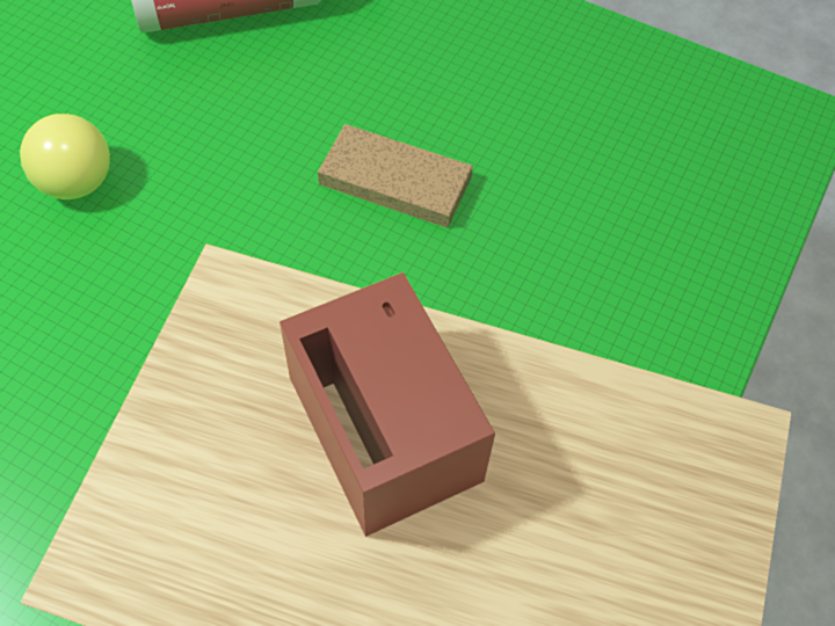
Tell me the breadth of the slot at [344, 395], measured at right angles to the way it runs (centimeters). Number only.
1.7
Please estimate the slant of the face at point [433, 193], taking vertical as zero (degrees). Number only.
90
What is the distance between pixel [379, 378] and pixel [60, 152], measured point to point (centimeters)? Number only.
27.0
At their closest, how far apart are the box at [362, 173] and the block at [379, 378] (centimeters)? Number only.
8.8
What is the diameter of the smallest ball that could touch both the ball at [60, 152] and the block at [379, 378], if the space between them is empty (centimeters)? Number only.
18.9
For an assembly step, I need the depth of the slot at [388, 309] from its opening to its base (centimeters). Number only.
0.5
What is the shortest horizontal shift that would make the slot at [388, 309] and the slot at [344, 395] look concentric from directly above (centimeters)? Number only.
5.9
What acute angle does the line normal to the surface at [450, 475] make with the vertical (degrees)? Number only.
90
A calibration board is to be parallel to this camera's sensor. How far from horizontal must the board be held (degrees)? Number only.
30
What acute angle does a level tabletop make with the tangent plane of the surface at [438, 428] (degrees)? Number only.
0
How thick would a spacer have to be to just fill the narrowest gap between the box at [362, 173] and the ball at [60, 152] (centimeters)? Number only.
14.0
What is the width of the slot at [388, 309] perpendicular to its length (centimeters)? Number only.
0.5
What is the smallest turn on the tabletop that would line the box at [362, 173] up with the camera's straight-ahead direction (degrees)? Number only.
71
